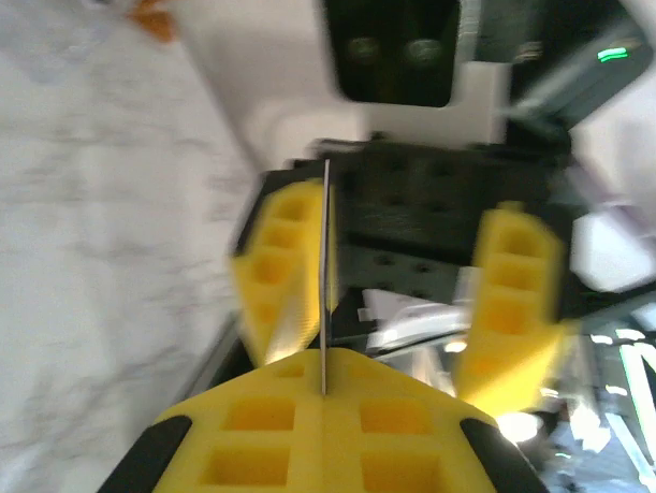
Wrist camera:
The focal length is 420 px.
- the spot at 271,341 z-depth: 12.0 centimeters
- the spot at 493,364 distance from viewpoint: 10.5 centimeters
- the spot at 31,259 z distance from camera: 28.4 centimeters
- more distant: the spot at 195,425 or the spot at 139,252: The spot at 139,252
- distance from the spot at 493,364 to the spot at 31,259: 30.5 centimeters
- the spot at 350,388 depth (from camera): 7.4 centimeters
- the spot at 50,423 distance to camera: 26.0 centimeters
